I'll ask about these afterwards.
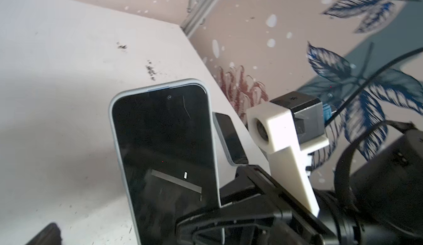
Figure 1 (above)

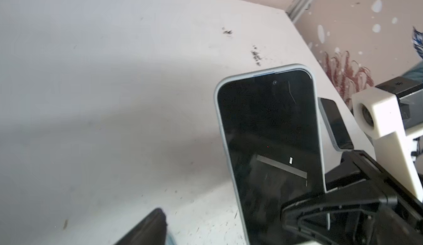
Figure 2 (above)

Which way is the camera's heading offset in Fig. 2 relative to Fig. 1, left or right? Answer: Left.
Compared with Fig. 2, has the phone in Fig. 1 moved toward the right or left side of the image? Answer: Left.
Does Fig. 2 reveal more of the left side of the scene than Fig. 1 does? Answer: Yes.
